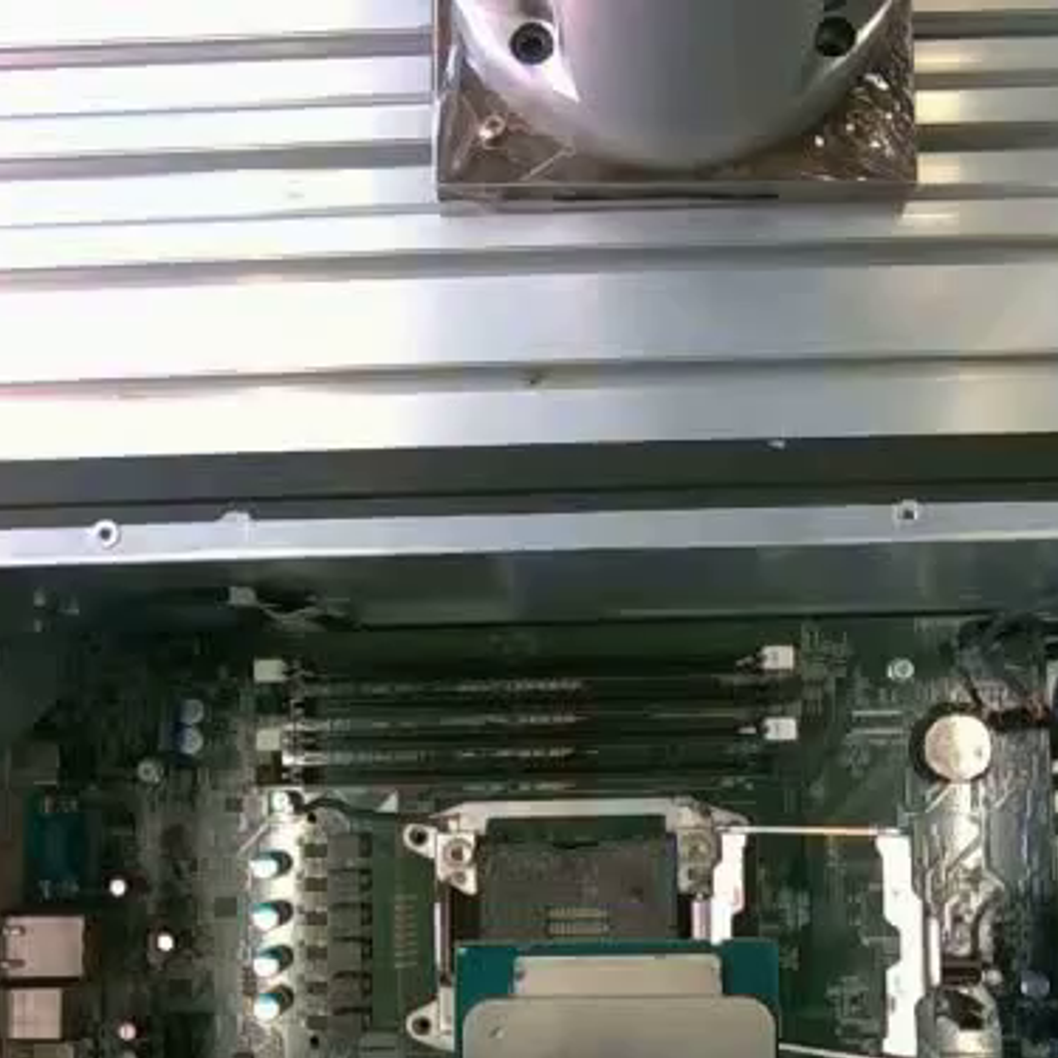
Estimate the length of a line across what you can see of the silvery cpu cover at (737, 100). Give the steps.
Physical span: about 15.4 cm
Opposite edges: (438, 100), (912, 100)
Apparent span = 912 - 438 = 474 px
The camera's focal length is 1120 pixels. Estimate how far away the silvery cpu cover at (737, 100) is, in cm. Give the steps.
Distance = focal length * physical span / apparent span = 1120 * 15.4 / 474 = 36.4 cm
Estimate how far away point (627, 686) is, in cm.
33.7
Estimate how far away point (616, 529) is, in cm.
19.1
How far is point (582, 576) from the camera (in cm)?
27.7
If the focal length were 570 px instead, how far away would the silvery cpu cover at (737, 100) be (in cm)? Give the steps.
Distance = focal length * physical span / apparent span = 570 * 15.4 / 474 = 18.5 cm
